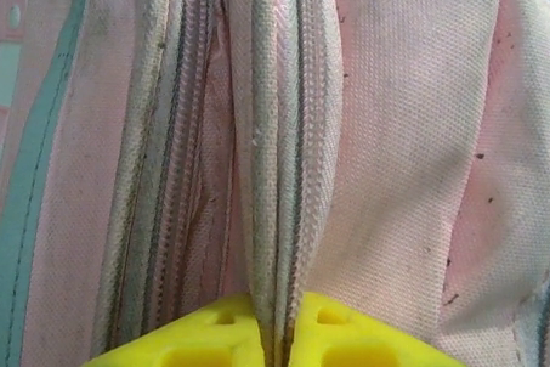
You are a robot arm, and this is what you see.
In the tool frame, the bag at (275,85) is offset from the fingertips by 0 cm to the right, 5 cm up and 1 cm forward.
